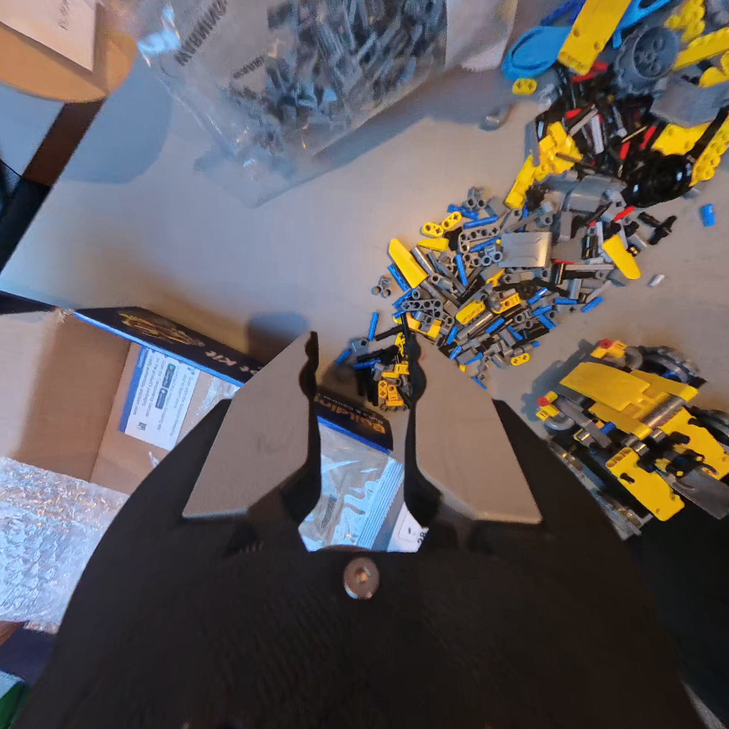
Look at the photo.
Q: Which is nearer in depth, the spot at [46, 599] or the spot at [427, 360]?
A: spot at [427, 360]
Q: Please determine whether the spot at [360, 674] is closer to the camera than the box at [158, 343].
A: yes
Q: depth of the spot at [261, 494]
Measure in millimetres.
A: 66
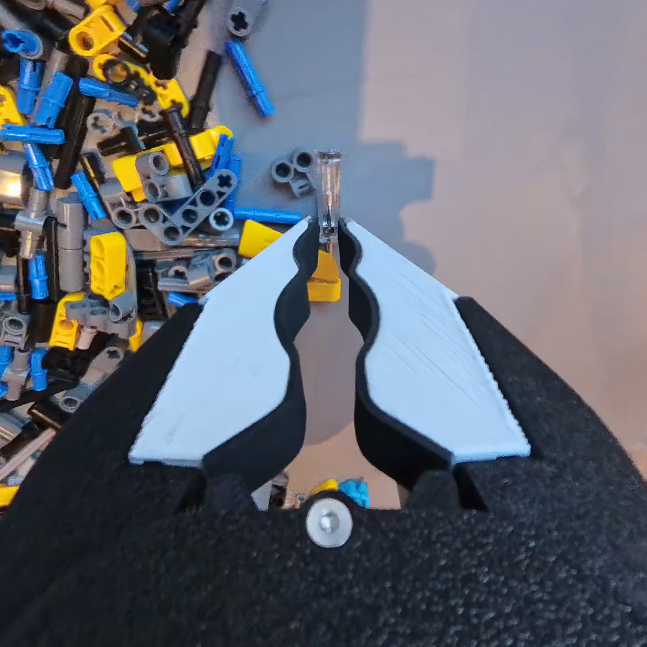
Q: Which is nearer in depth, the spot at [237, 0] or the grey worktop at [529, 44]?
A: spot at [237, 0]
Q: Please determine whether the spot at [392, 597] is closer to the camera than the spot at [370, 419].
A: yes
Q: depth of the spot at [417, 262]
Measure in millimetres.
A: 166
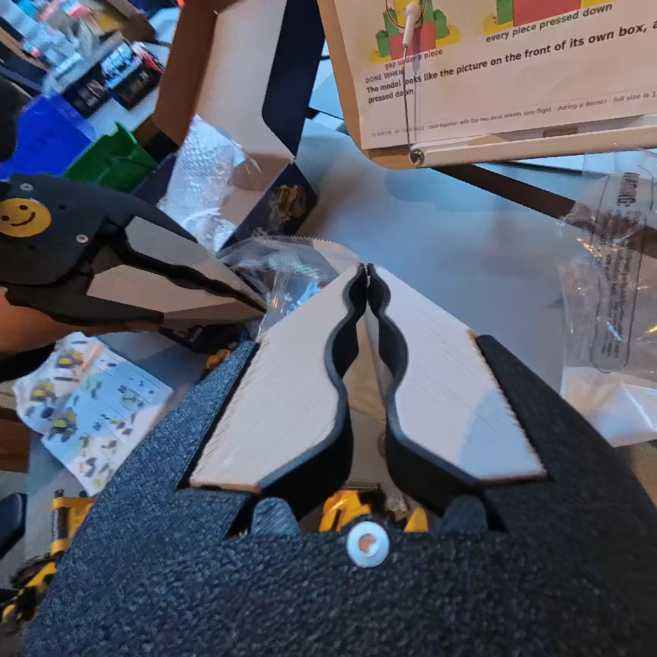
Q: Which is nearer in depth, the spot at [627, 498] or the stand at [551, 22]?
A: spot at [627, 498]
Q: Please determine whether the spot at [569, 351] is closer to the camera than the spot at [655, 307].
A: no
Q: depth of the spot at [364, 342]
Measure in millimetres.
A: 158
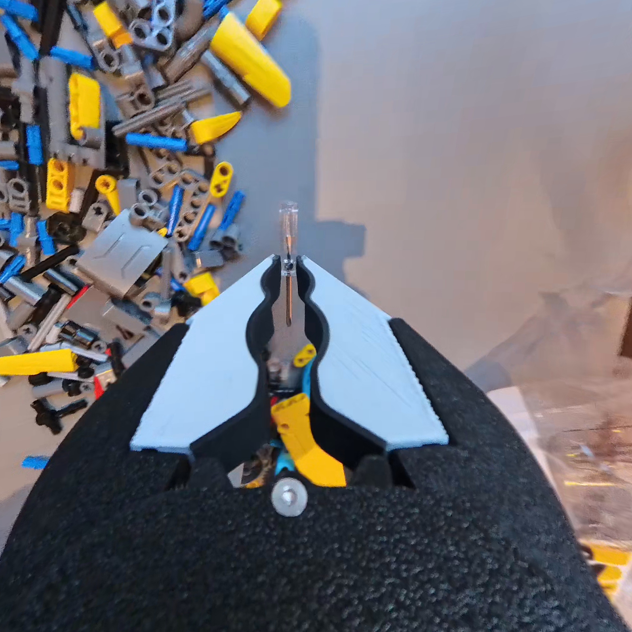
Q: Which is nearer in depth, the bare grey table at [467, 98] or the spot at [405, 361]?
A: spot at [405, 361]
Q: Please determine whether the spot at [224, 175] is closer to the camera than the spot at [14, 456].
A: yes
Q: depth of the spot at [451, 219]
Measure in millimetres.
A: 179
